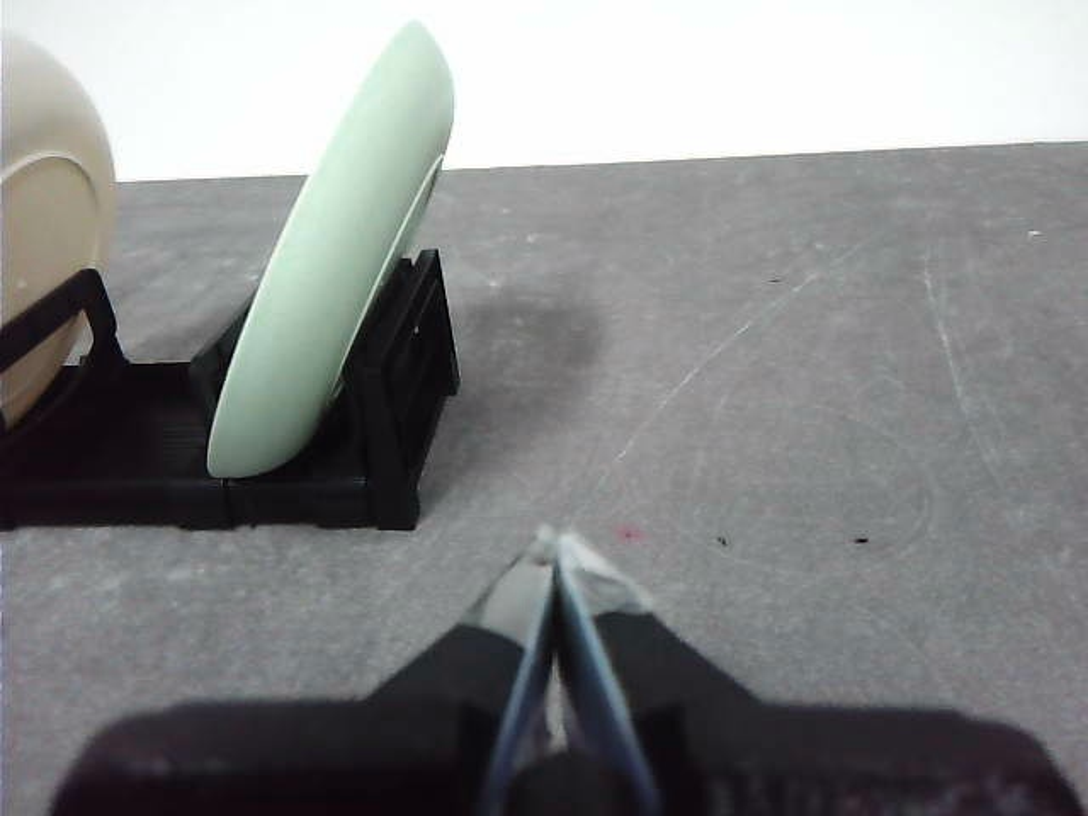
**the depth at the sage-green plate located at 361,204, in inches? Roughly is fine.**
9 inches from the camera.

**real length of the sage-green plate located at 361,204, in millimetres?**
close to 174 millimetres

